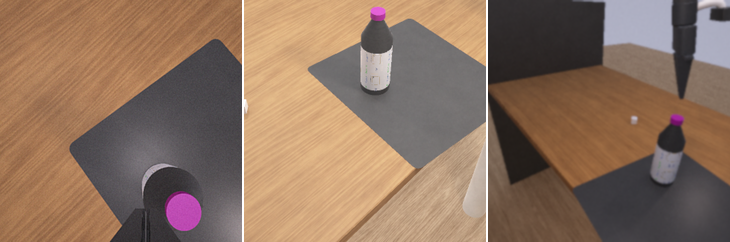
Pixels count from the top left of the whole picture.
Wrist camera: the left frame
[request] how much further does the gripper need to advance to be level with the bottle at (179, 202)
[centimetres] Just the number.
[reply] 4
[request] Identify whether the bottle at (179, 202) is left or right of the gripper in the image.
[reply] right
